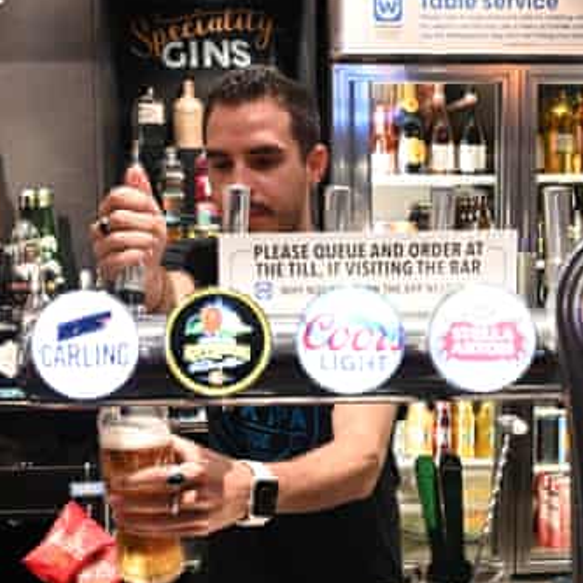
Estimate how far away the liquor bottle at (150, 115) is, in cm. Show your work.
Edge pixels: (147, 87), (151, 150)
Real span ~ 22.6 cm
Span in pixels = sqrt((151 - 147)**2 + (150 - 87)**2) = 63 px
Focal length ~ 1150 px
Depth = focal length * real span / span in pixels = 1150 * 22.6 / 63 = 412.5 cm
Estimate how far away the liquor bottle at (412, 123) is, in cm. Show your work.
Edge pixels: (412, 83), (412, 173)
Real span ~ 31.7 cm
Span in pixels = 173 - 83 = 90 px
Depth = focal length * real span / span in pixels = 1150 * 31.7 / 90 = 405.1 cm
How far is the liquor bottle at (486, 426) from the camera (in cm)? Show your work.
Edge pixels: (487, 400), (483, 458)
Real span ~ 20.2 cm
Span in pixels = sqrt((487 - 483)**2 + (458 - 400)**2) = 58 px
Depth = focal length * real span / span in pixels = 1150 * 20.2 / 58 = 400.5 cm
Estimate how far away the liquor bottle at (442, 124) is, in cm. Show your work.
Edge pixels: (442, 86), (442, 174)
Real span ~ 31.2 cm
Span in pixels = 174 - 86 = 88 px
Depth = focal length * real span / span in pixels = 1150 * 31.2 / 88 = 407.7 cm
